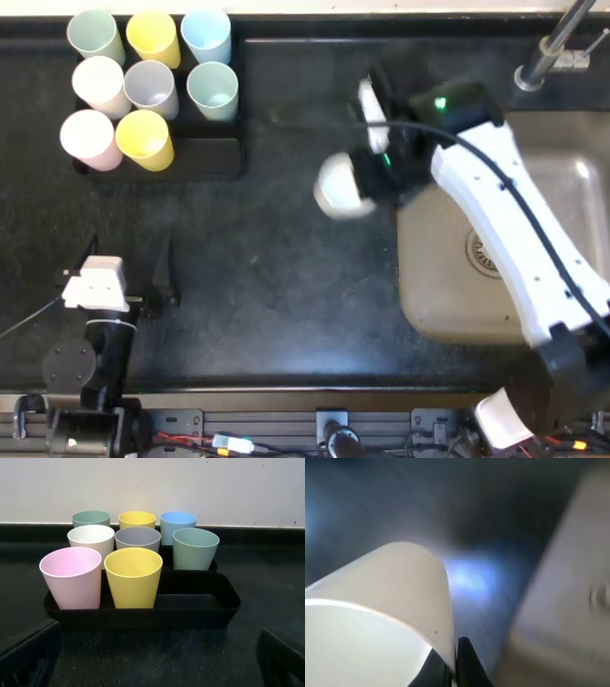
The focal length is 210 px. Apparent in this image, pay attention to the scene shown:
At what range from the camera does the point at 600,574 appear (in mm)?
225

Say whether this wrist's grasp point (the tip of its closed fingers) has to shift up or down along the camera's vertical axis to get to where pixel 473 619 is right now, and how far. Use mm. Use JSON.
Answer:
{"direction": "down", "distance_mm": 23}

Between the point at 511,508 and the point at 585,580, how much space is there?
11.2cm

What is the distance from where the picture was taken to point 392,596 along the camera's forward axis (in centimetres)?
6.8

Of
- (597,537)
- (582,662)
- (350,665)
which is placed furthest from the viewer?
(582,662)

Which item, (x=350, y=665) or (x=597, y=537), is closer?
(x=350, y=665)

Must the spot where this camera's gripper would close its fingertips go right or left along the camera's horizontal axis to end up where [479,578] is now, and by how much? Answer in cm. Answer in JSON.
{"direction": "right", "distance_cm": 2.8}

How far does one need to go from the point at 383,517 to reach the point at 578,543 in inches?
8.56

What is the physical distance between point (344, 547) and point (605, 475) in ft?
0.978

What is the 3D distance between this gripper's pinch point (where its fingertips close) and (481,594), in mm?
157

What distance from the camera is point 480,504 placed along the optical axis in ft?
0.734

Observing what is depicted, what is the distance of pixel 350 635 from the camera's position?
10.4 centimetres

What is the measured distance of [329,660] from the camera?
9.4 cm

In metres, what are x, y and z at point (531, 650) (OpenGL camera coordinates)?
(0.092, -0.097, -0.260)

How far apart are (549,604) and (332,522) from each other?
0.281 metres

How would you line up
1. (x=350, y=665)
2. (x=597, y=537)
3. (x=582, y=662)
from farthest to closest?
(x=582, y=662), (x=597, y=537), (x=350, y=665)

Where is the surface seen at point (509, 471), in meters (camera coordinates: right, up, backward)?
(0.053, 0.102, -0.211)

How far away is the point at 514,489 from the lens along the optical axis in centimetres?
21.5

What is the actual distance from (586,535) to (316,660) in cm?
24.6

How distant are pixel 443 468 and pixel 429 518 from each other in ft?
0.176

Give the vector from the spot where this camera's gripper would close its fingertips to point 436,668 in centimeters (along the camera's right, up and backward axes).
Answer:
(-0.5, 0.3, 2.7)

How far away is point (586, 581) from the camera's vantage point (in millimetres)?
228

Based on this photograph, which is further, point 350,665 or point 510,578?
point 510,578

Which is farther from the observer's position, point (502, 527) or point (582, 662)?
point (582, 662)

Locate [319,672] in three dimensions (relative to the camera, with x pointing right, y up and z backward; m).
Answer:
(-0.062, -0.045, -0.091)

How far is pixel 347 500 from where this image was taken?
24.4 centimetres

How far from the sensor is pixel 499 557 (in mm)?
235
